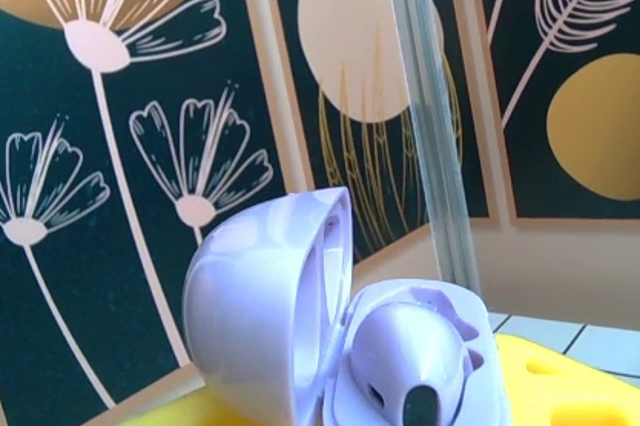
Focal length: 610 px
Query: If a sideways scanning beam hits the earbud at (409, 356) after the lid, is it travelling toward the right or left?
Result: Right.
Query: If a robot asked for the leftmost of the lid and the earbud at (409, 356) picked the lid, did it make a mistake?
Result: No.
